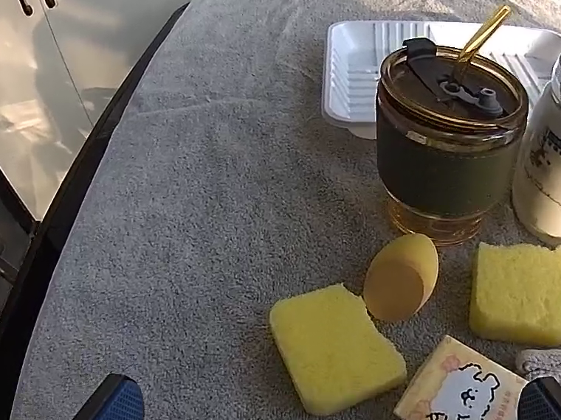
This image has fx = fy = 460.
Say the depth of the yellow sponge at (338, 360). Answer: 9.0 in
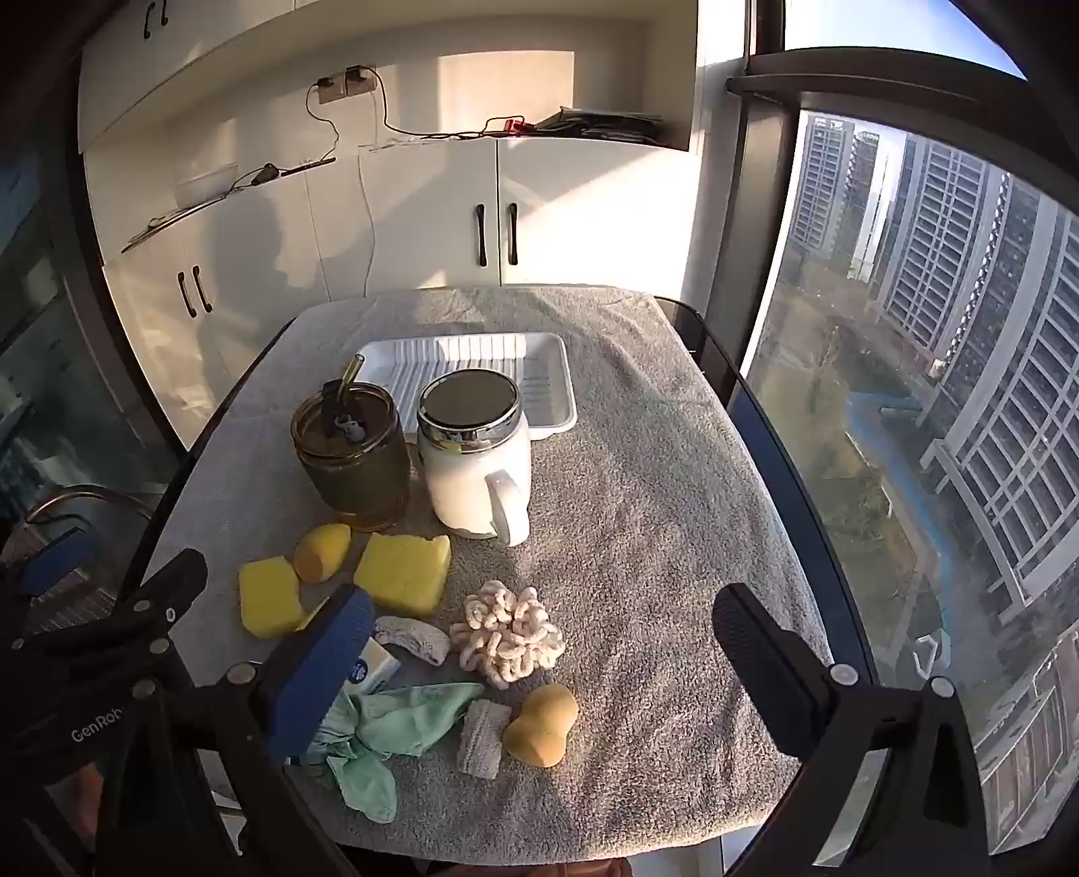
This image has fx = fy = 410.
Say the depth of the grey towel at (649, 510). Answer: 14.4 in
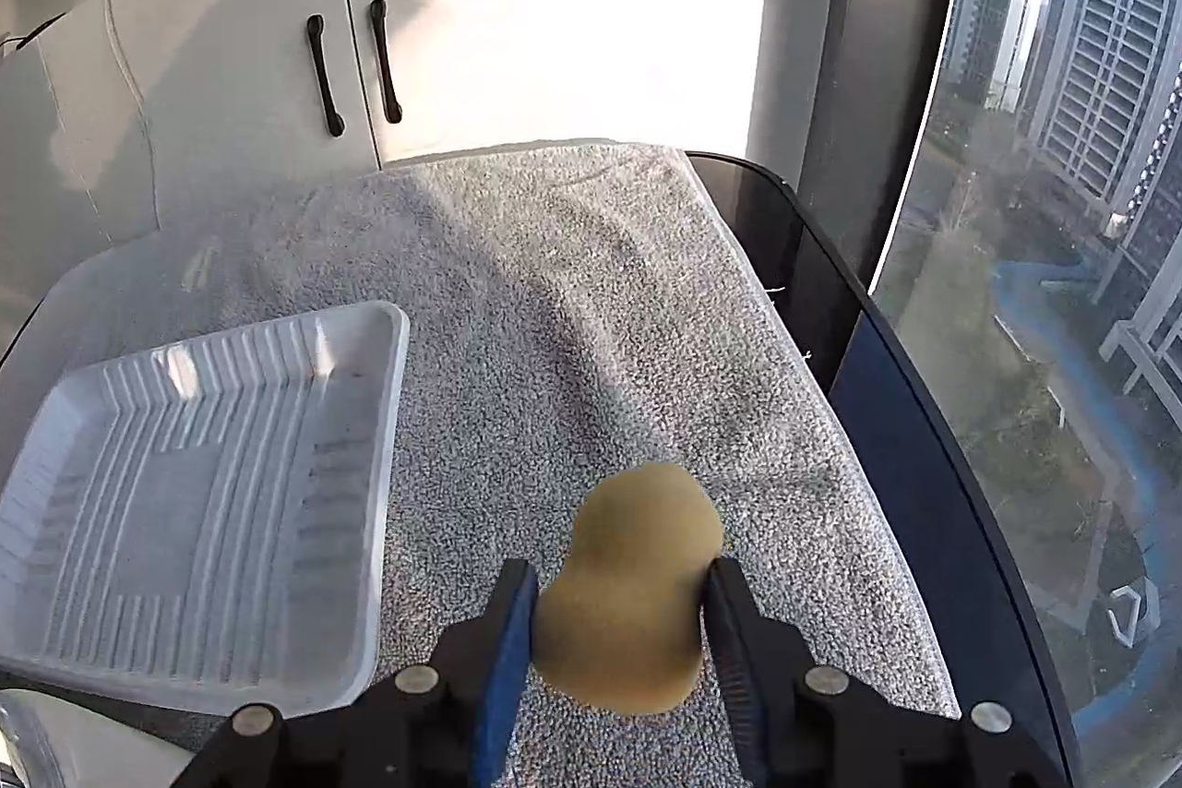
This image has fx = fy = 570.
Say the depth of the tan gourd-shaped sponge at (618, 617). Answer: 4.0 in
